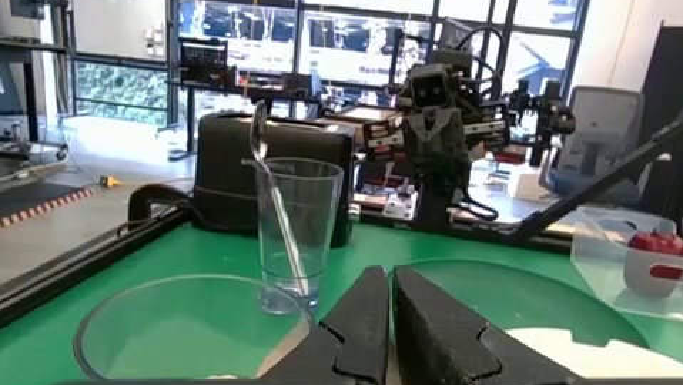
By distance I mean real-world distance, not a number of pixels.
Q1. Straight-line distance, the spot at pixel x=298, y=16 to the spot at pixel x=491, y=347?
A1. About 465.1 centimetres.

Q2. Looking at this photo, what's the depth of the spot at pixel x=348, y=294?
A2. It's roughly 8.8 centimetres from the lens.

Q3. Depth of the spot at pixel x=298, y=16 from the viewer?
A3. That's 438.5 centimetres.

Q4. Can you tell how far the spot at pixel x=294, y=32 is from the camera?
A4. About 442.2 centimetres.

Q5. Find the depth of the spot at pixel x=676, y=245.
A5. The depth is 56.9 centimetres.

